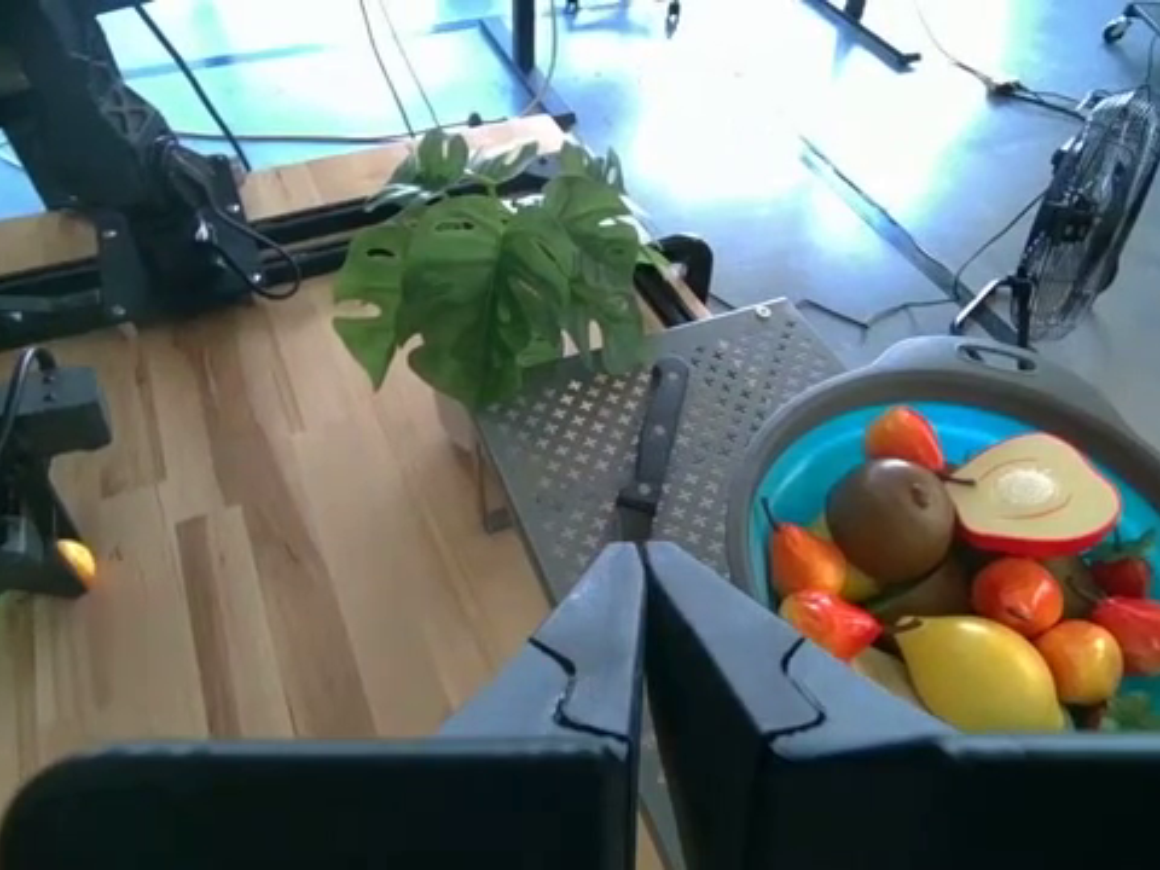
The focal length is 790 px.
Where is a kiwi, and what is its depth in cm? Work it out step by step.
Location: (890, 515)
Edges: (848, 473), (937, 562)
Apparent size = sqrt((937 - 848)^2 + (562 - 473)^2) = 126 px
Real size: about 4.8 cm
Distance from the camera = focal length * real size / apparent size = 790 * 4.8 / 126 = 30.1 cm
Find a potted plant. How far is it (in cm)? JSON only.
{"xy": [482, 276], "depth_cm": 39.9}
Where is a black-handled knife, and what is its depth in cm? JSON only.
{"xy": [639, 496], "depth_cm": 38.6}
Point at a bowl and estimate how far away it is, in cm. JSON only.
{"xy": [992, 395], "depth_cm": 34.6}
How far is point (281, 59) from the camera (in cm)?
264.0
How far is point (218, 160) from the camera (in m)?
0.756
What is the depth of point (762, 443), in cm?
32.1
